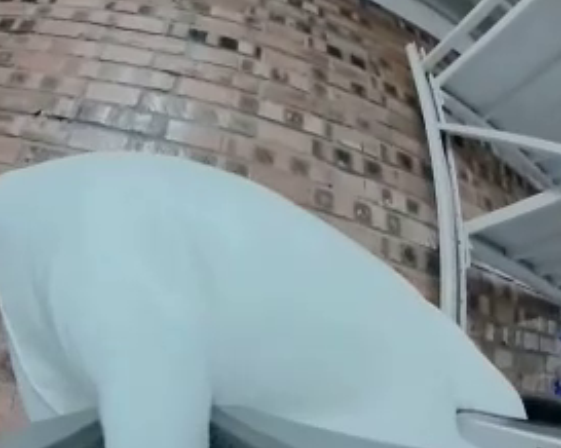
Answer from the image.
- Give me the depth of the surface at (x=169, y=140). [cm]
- Looks like 56.0 centimetres.
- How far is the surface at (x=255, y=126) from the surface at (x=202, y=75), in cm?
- That's roughly 17.0 centimetres.
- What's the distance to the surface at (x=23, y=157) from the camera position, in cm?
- Its depth is about 42.5 centimetres.
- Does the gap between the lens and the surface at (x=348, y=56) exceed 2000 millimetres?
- no
